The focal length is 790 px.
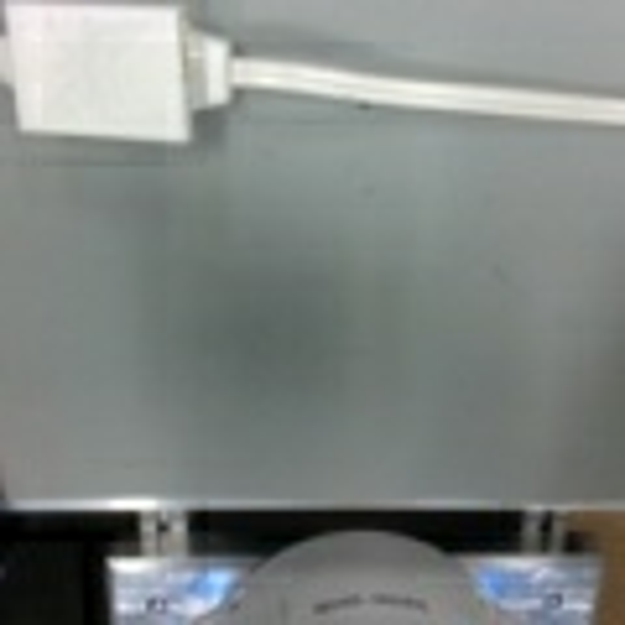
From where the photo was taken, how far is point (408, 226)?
0.23 m

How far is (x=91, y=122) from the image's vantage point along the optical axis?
0.19m

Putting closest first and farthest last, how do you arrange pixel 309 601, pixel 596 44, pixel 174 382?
pixel 596 44
pixel 174 382
pixel 309 601

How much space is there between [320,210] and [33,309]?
91 mm

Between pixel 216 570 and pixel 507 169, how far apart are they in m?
0.27

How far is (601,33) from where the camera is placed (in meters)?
0.22

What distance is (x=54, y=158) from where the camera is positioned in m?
0.22

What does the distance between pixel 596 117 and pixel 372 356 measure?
0.310 ft

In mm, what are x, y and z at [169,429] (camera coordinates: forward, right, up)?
(254, -54, -30)

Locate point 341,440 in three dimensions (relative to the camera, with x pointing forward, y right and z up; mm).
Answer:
(258, 1, -34)

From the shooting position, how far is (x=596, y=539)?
40.8 centimetres

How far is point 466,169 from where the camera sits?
0.23 m

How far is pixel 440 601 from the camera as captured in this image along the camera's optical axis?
1.204ft

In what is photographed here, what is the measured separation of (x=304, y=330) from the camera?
244mm

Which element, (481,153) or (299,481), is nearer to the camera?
(481,153)

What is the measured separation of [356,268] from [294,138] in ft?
0.14

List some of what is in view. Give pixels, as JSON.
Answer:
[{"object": "white cable", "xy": [429, 96]}]

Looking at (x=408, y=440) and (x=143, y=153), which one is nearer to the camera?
(x=143, y=153)
